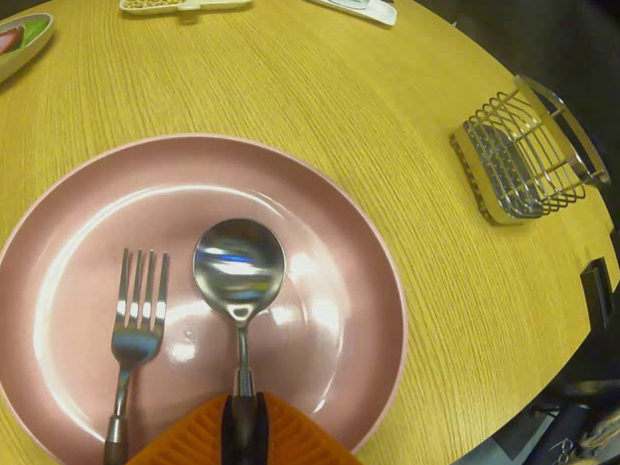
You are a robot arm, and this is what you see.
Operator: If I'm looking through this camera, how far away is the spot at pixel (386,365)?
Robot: 5.7 inches
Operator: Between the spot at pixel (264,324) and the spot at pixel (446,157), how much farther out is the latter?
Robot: 3.9 inches
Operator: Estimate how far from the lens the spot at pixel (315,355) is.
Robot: 5.9 inches
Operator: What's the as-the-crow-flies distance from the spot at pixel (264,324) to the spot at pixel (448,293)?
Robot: 4.8 inches
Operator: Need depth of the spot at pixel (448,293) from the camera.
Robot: 7.7 inches
